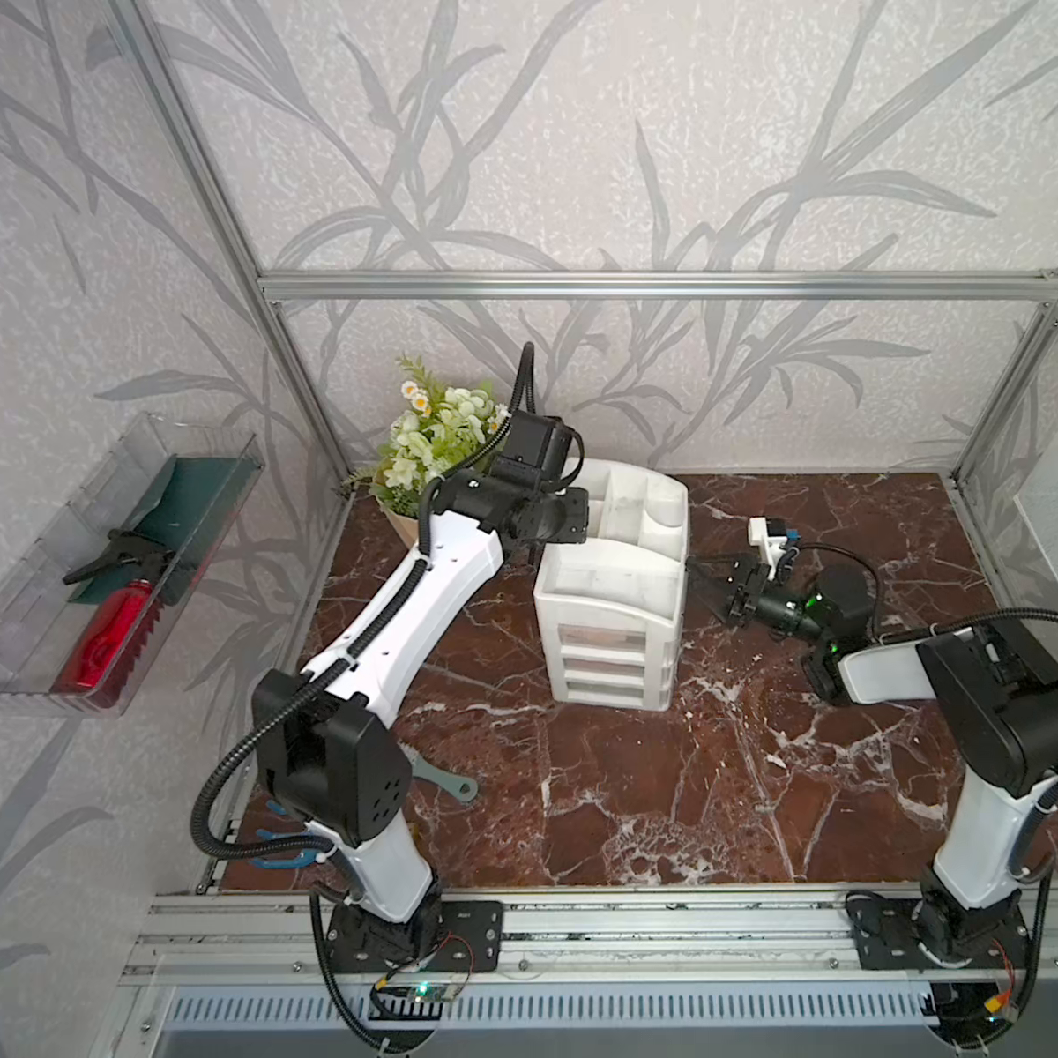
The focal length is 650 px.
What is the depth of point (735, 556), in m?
0.80
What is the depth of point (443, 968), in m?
0.72
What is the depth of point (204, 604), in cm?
88.6
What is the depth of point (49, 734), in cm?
64.7
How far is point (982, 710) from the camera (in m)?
0.52
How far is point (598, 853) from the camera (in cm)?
81.1
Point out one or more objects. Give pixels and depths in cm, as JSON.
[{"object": "green card in tray", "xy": [193, 497], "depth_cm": 77.7}, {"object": "black clamp in tray", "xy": [150, 556], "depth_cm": 66.6}, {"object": "red brush in tray", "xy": [100, 666], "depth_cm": 56.6}]
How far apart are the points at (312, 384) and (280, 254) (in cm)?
22.1
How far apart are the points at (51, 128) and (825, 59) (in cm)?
83.0
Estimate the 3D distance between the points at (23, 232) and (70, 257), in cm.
5.2
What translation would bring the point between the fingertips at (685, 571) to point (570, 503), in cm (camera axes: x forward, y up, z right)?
-11.1, 8.5, -14.2
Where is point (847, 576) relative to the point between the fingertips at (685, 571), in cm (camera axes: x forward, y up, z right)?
-10.7, 0.2, 17.8
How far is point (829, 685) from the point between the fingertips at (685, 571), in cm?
22.6
